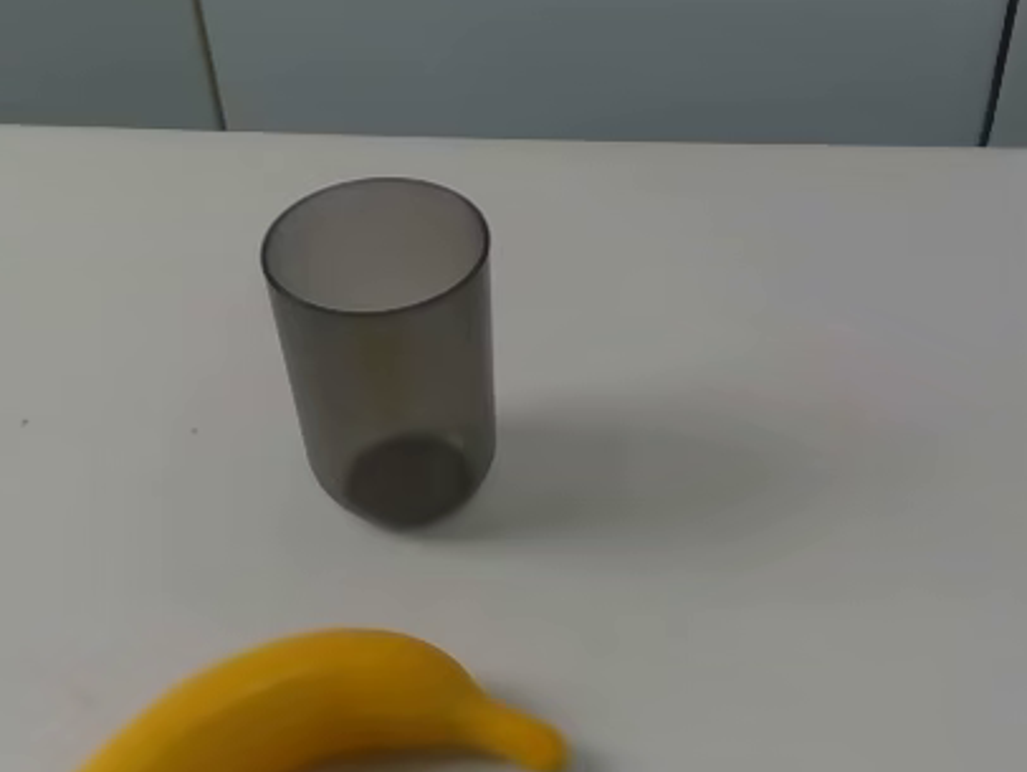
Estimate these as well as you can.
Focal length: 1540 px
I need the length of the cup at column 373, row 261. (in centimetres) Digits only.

10.6

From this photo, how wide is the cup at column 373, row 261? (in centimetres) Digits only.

6.1

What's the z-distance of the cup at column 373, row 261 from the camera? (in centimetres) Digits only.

47.8

